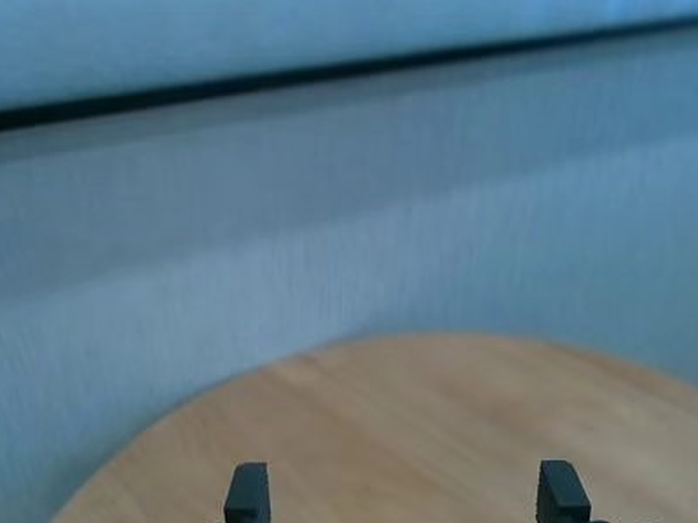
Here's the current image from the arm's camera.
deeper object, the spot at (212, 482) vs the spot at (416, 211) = spot at (416, 211)
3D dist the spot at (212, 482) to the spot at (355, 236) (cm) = 22.0
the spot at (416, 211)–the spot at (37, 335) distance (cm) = 30.6
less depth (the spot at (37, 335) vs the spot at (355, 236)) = spot at (37, 335)
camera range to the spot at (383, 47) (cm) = 46.6
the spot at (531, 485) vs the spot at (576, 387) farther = spot at (576, 387)
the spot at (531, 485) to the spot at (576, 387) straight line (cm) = 11.7
